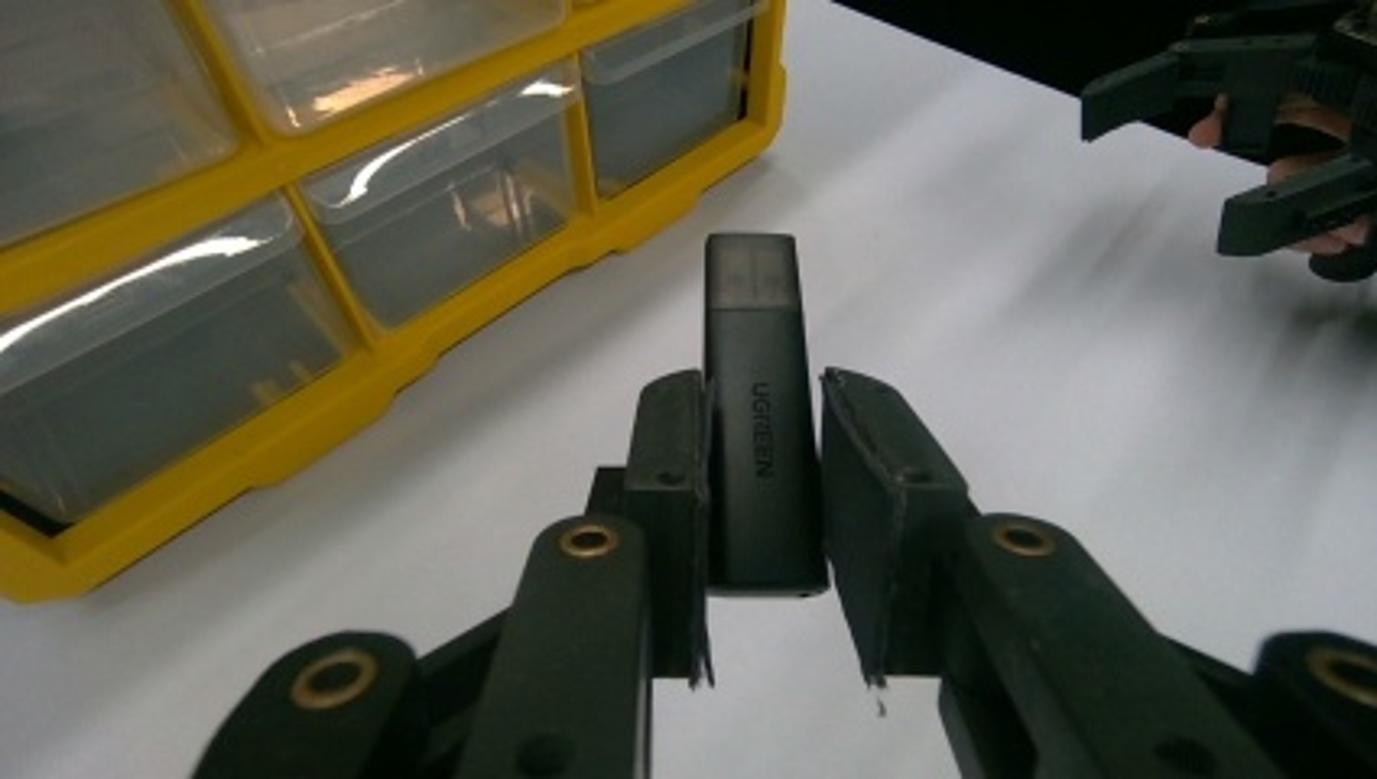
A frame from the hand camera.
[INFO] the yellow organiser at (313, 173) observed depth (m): 0.224
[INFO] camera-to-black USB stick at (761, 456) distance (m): 0.092
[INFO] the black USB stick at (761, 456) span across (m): 0.013
